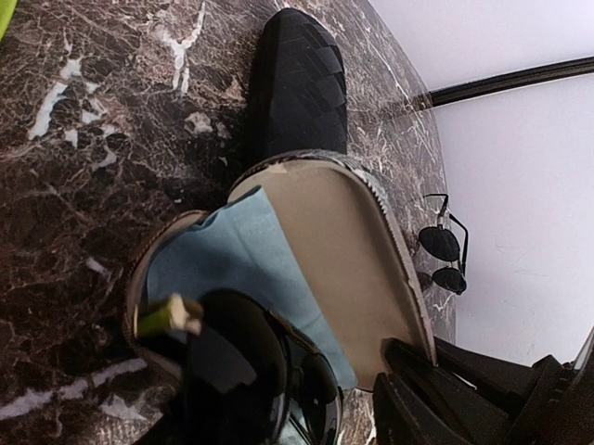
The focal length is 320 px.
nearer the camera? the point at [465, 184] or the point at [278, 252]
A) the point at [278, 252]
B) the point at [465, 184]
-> A
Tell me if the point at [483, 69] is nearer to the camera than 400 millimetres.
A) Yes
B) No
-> B
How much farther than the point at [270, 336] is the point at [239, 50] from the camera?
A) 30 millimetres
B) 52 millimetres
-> B
